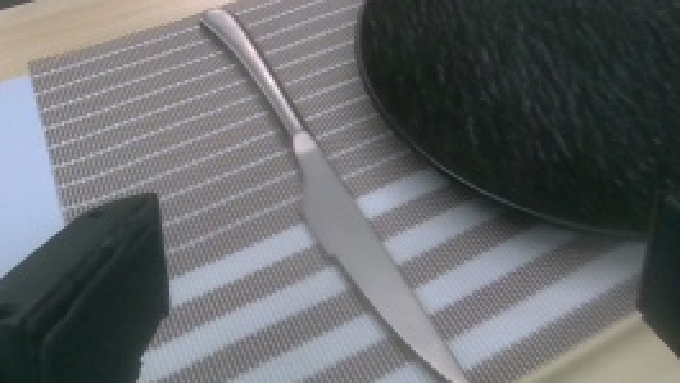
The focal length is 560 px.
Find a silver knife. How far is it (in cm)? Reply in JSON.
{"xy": [319, 183], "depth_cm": 23.0}
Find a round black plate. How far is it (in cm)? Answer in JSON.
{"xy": [599, 55], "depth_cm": 26.3}
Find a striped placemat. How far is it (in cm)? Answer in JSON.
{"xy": [162, 132], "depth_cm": 25.0}
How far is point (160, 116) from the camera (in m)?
0.255
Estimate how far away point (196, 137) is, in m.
0.248
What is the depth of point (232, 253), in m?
0.213
